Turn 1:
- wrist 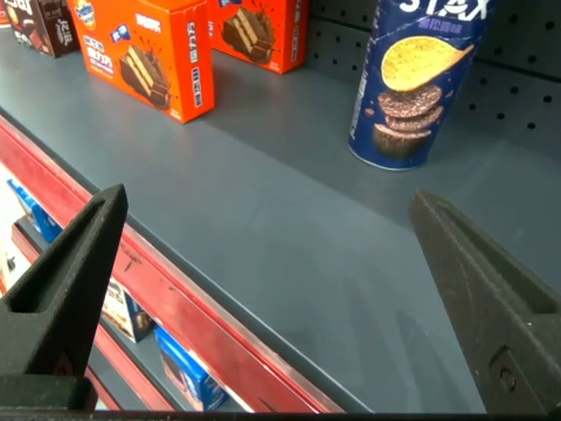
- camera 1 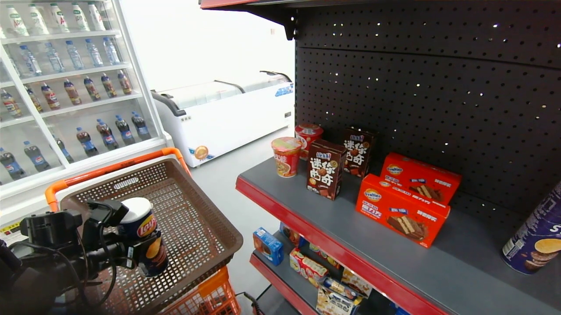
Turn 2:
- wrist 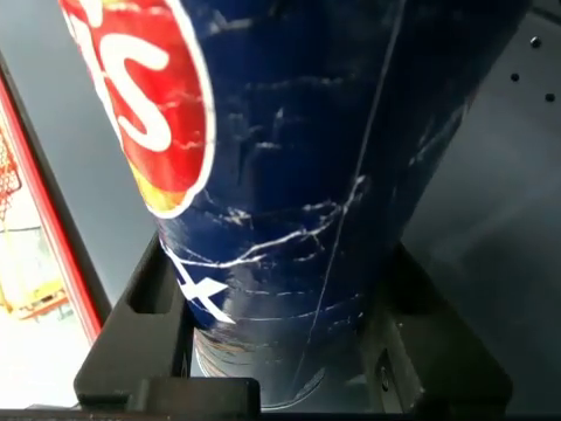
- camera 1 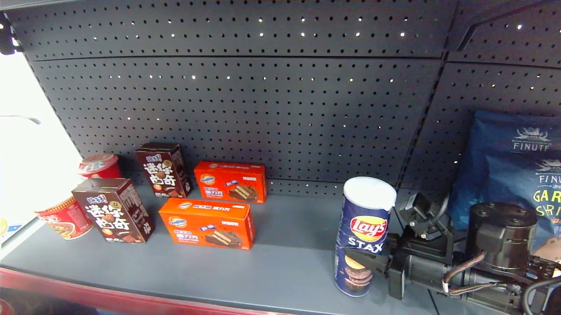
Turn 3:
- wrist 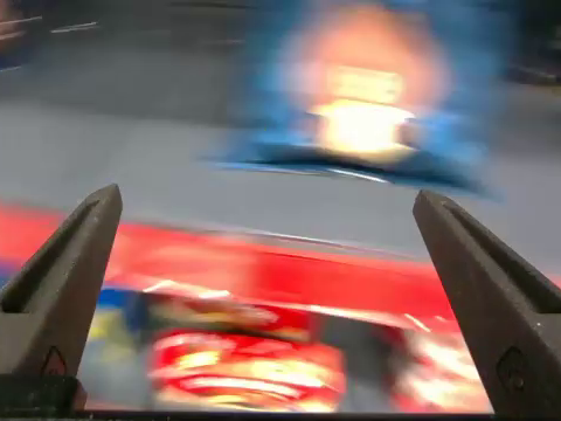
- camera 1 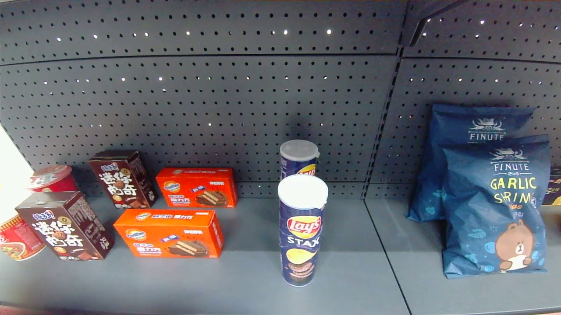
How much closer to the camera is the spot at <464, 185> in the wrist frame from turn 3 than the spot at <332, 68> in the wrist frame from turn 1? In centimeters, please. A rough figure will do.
15

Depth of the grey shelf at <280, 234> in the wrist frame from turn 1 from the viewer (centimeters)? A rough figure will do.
29

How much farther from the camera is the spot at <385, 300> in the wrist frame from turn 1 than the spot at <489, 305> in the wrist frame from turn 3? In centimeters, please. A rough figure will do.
17

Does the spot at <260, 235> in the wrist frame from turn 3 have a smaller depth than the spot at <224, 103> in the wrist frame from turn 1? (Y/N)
Y

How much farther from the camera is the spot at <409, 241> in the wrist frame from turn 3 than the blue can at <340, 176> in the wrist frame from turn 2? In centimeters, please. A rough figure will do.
22

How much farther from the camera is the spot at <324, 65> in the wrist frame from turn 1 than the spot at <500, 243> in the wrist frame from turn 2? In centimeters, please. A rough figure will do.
23

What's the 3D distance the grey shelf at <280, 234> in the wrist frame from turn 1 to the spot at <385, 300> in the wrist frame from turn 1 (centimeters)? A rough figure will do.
8

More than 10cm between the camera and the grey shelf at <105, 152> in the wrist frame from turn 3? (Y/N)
Y

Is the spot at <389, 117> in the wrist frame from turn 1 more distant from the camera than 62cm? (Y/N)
N

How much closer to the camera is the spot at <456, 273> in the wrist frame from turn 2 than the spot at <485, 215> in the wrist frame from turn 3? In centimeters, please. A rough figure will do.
7

